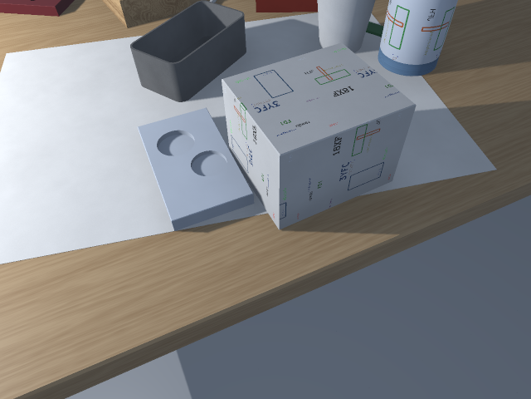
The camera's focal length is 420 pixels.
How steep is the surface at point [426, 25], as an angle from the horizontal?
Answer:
90°
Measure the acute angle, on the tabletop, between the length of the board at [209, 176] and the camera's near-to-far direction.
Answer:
22°
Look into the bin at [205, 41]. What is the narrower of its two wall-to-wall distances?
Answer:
65 mm
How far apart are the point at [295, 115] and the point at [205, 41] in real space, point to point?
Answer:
285 mm
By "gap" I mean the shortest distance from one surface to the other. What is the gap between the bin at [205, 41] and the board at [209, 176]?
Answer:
37 mm
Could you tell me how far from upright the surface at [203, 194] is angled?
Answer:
90°
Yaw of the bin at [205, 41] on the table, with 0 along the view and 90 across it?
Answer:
35°
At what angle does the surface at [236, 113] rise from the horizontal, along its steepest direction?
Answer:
90°
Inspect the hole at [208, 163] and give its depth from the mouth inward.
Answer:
4 mm
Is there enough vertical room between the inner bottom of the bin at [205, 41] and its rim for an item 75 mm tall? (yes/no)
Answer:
No
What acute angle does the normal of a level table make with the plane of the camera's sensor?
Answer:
50°
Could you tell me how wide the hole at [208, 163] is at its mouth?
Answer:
33 mm
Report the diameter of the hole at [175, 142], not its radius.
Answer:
36 mm
